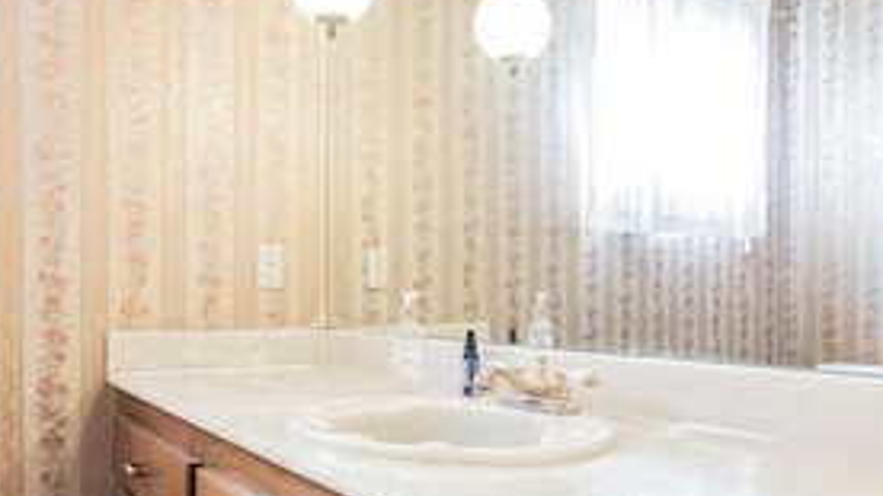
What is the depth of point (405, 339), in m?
1.718
